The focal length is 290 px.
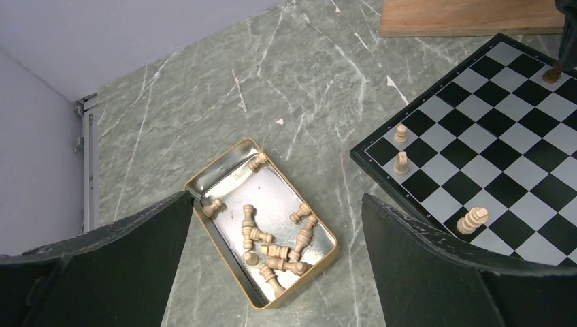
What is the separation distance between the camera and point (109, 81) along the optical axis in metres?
0.604

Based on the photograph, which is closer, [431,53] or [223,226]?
[223,226]

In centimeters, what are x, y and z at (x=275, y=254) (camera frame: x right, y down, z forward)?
(-1.4, 10.8, 35.7)

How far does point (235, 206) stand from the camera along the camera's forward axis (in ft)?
1.357

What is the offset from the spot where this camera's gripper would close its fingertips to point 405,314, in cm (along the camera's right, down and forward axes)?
(4.4, 3.0, -5.6)

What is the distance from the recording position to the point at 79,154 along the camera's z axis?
573mm

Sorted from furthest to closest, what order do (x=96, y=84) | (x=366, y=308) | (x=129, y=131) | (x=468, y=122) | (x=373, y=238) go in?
(x=96, y=84)
(x=129, y=131)
(x=468, y=122)
(x=366, y=308)
(x=373, y=238)

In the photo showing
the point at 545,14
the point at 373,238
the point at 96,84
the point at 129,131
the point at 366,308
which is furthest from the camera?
the point at 96,84

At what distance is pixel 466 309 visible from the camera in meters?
0.062

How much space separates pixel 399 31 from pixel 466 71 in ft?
0.416

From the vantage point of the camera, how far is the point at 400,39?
0.474 meters

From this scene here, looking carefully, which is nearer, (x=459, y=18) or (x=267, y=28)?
(x=459, y=18)

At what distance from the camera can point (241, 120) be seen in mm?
480

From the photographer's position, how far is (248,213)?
396mm

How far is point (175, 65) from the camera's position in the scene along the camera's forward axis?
22.69 inches

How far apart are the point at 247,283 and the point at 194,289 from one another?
78 millimetres

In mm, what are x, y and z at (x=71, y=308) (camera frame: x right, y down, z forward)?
(-50, 33, 67)

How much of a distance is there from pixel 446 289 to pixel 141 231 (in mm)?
92

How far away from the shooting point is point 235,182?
16.89 inches

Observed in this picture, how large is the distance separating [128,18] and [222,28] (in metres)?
0.167

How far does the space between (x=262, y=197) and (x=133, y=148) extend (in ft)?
0.872

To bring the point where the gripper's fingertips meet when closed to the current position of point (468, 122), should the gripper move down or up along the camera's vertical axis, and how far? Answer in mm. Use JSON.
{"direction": "up", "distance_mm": 72}

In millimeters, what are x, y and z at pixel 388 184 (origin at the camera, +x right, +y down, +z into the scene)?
(125, 24, 363)

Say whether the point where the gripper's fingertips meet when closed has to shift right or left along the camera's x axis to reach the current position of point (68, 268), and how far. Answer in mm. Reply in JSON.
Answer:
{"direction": "left", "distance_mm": 44}

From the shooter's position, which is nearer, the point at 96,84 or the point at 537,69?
the point at 537,69

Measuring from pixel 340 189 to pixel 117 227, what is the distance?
321 millimetres

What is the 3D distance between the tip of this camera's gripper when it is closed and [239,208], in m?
0.273
